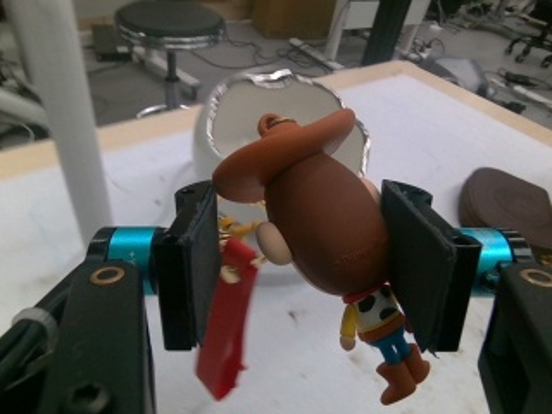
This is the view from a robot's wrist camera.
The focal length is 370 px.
(1) Looking at this photo, is the point at (525,61) farther from the camera than the point at (328,25)? True or false?
Solution: True.
(2) Depth estimate for the point at (275,209), please. Round it.
Solution: 10 centimeters.
(3) Give an estimate of the distance between the point at (423,56) and the point at (100,387). Round it.
Solution: 304 centimeters.
(4) How far away does the point at (100,387) sit from the point where this was shot? Round it.
Solution: 5 centimeters.
(5) distance camera the point at (423,56)
Round it.
Solution: 267 centimeters.
(6) Depth of the point at (480,156) from the viewer? Round it.
Solution: 50 centimeters.
